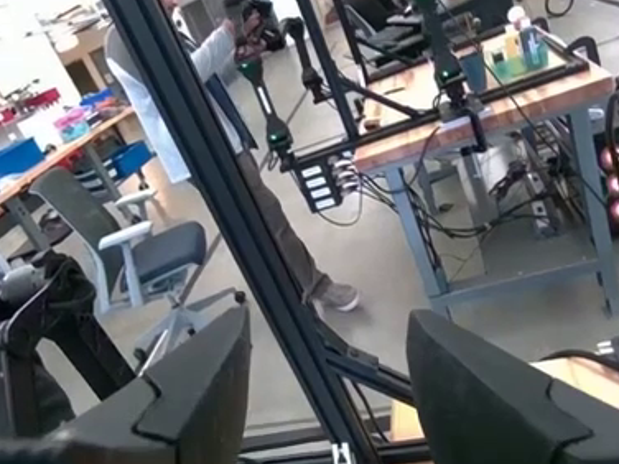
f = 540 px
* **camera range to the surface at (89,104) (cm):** 527
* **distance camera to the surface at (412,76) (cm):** 237
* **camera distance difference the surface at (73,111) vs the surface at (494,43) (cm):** 307
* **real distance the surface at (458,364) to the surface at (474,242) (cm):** 220
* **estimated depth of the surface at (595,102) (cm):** 159
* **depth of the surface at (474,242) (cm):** 218
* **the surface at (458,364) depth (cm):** 8
